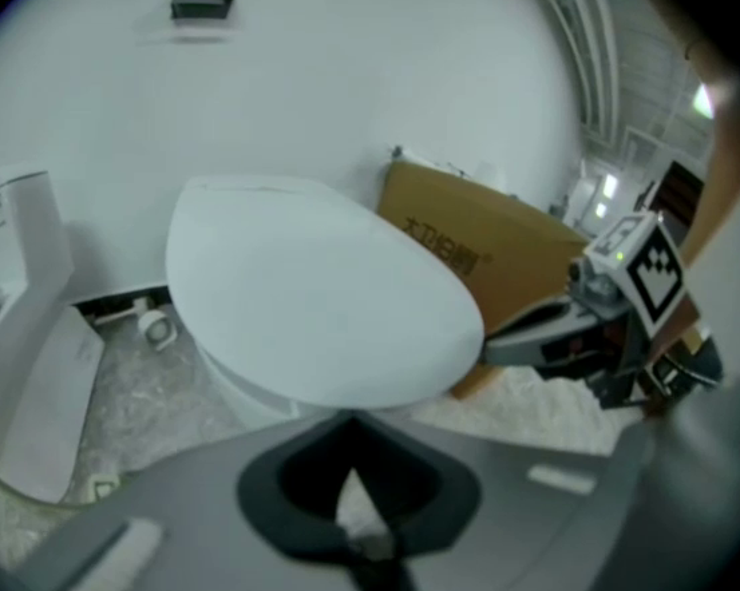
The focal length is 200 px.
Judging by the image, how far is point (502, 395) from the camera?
76.6cm

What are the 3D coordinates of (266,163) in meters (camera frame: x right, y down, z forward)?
(-0.339, -0.460, 0.577)

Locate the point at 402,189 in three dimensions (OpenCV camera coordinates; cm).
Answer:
(13.5, -43.6, 78.4)

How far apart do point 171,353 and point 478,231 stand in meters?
1.040

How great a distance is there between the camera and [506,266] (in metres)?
0.514

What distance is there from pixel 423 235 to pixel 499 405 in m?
0.767

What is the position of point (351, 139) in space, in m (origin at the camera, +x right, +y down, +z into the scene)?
(-0.060, -0.608, 0.684)

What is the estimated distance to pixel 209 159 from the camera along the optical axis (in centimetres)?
46.0

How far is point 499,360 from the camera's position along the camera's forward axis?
15.6 centimetres

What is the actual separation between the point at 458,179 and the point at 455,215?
119mm

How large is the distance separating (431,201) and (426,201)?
23 millimetres

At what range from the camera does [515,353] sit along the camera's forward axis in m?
0.146

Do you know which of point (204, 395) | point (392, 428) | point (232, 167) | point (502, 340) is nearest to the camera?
point (392, 428)

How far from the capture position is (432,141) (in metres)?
0.869

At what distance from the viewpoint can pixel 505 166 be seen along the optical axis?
4.228ft

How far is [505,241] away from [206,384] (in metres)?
0.939

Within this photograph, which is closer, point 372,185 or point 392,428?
point 392,428

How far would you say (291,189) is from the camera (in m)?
0.448

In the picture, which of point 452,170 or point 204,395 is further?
point 452,170

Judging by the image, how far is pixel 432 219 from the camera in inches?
27.12

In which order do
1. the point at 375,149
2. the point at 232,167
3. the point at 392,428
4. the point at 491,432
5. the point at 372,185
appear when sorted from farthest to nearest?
the point at 372,185 → the point at 375,149 → the point at 491,432 → the point at 232,167 → the point at 392,428

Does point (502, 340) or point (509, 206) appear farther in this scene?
point (509, 206)

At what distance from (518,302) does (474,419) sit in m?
0.458
